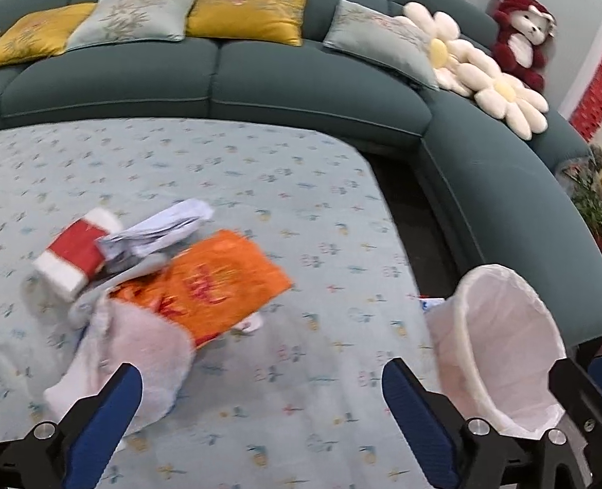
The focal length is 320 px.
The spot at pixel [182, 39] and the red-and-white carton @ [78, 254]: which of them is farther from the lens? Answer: The spot at pixel [182, 39].
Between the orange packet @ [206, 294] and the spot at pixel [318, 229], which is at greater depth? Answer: The spot at pixel [318, 229].
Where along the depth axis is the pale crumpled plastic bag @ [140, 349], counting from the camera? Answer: 18.7 cm.
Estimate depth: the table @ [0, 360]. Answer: 17.6 cm.
